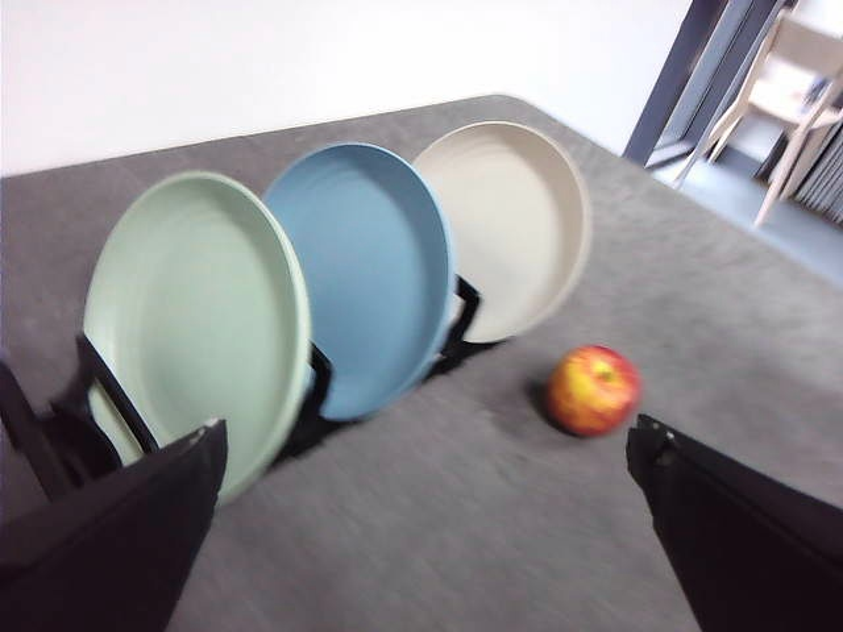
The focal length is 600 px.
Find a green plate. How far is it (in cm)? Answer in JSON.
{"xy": [198, 315], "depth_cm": 39.6}
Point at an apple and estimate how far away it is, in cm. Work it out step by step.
Position in the image: (596, 385)
Opposite edges: (559, 423), (624, 358)
Span in the image = sqrt((624 - 559)^2 + (423 - 358)^2) = 92 px
Physical span ≈ 7.7 cm
Distance = focal length * physical span / span in the image = 600 * 7.7 / 92 = 50.2 cm
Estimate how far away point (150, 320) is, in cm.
41.8
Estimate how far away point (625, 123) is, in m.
1.48
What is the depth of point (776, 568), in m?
0.09
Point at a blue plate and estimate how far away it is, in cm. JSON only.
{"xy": [361, 220], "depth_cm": 45.3}
